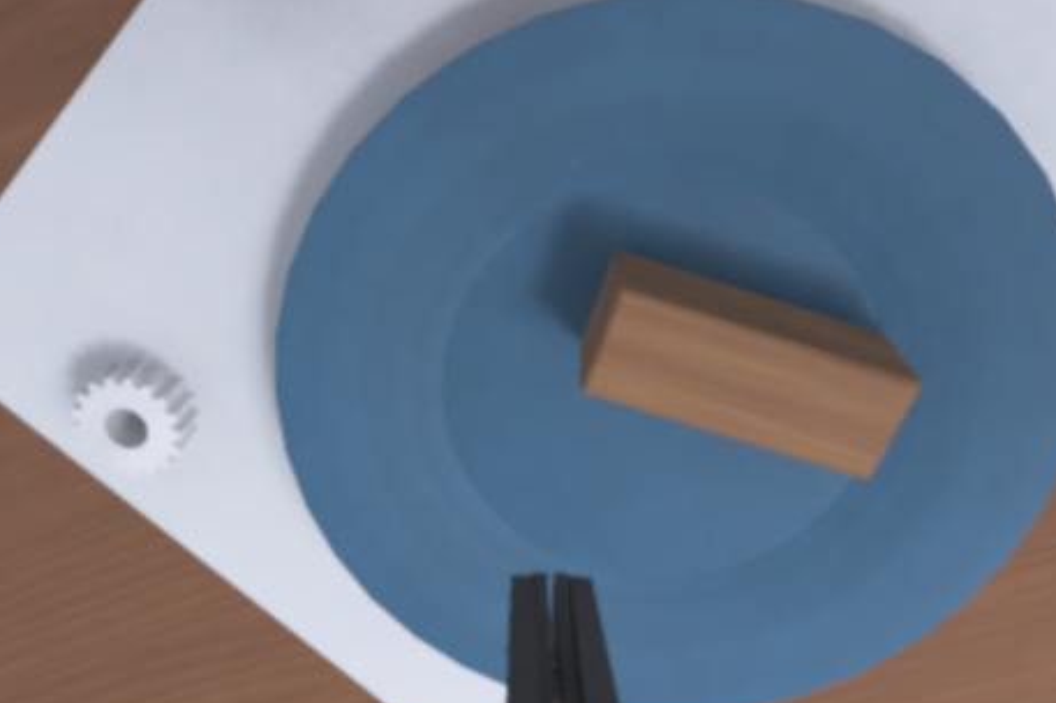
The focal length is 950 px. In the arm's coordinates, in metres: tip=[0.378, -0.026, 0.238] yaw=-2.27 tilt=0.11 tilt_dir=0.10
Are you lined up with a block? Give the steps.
Block: at (745, 366)
Spot straight below the gripper: (564, 280)
Offset right in the picture ≈ 0.050 m
Offset up in the picture ≈ -0.010 m
Picture right, in the arm's axes = (cos(yaw), sin(yaw)) = (cos(-2.27), sin(-2.27)) = (-0.644, -0.765)
Picture up, in the arm's axes = (-sin(yaw), cos(yaw)) = (0.765, -0.644)
Move = offset right × picture right + offset up × picture up = 0.050 × (-0.644, -0.765) + (-0.010) × (0.765, -0.644) = (-0.040, -0.032) m
Goal = tip + move = (0.378, -0.026) + (-0.040, -0.032) = (0.338, -0.058) m
Distance to move = √((-0.040)² + (-0.032)²) = 0.051 m
Lined up (within 0.02 m)? 0.051 ≥ 0.02, so no
